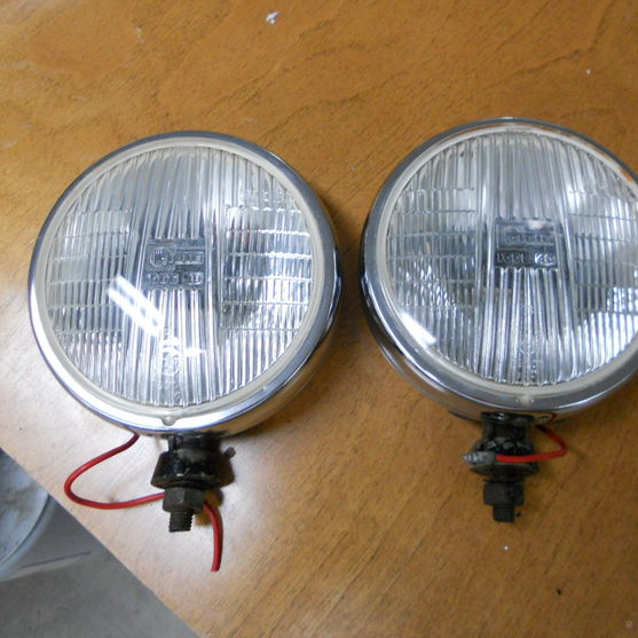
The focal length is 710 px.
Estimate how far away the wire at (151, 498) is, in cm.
38.5
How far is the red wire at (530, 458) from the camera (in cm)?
35.6
